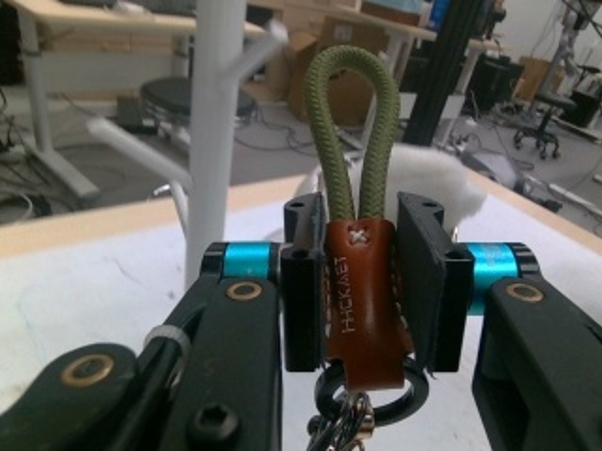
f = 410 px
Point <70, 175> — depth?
Approx. 5 feet.
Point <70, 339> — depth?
Approx. 1 foot.
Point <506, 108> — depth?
Approx. 13 feet.
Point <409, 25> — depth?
Approx. 7 feet.
